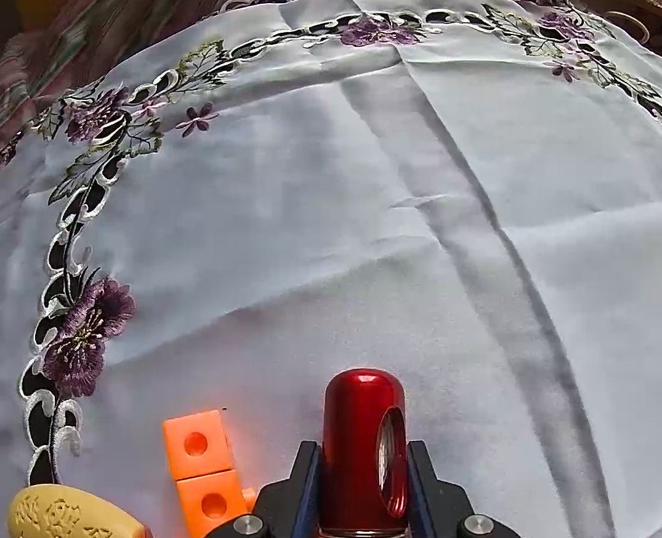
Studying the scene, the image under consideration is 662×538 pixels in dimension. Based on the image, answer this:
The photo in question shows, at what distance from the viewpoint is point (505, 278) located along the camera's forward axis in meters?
0.14

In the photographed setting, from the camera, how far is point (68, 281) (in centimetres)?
17.4

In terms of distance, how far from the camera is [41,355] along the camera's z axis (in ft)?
0.50

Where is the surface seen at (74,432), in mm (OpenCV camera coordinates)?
(-118, 64, 129)

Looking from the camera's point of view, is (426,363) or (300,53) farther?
(300,53)

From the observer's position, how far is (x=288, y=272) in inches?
6.12

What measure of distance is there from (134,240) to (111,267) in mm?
19

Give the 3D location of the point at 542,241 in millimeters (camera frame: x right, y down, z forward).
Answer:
(93, -16, 151)

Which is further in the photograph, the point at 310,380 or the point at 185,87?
the point at 185,87

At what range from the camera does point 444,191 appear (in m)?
0.17

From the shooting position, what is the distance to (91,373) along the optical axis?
143mm

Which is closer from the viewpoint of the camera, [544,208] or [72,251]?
[544,208]

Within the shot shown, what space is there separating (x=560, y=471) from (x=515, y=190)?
0.13 meters

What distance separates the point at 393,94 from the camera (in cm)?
21.3

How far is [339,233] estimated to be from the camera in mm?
163

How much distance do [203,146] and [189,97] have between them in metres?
0.07

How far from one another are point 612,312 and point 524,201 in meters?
0.07
